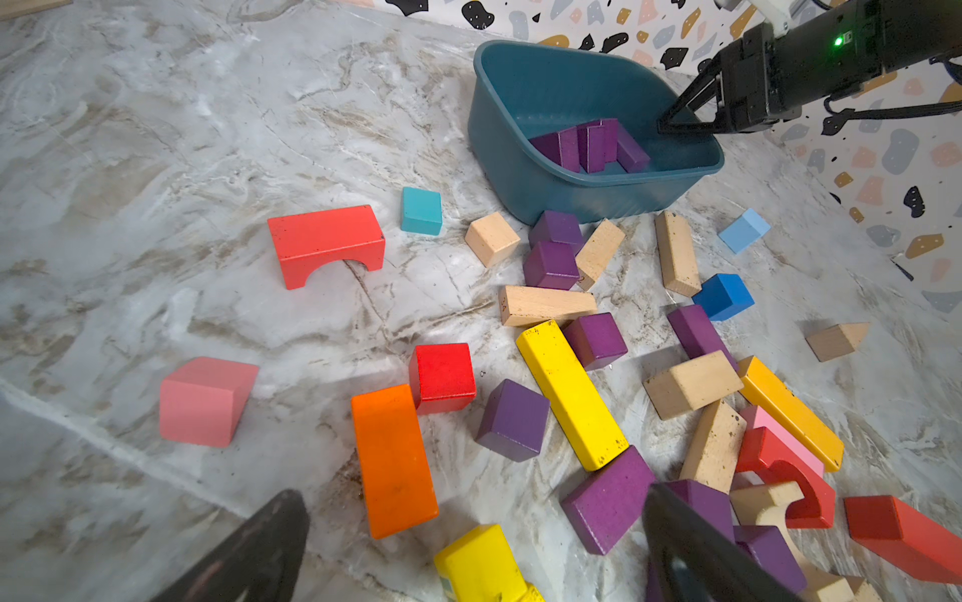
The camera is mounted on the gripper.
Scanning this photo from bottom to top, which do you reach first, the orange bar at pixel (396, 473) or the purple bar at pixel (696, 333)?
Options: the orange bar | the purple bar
the orange bar
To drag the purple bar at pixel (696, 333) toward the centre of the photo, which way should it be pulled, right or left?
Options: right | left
left
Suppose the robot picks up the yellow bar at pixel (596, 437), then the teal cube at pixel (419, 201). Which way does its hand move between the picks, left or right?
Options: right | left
left
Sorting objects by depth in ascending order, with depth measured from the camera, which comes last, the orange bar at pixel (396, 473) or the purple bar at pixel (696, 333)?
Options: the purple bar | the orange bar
the purple bar
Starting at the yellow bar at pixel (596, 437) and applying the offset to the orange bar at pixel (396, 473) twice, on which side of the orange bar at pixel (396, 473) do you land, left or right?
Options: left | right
left
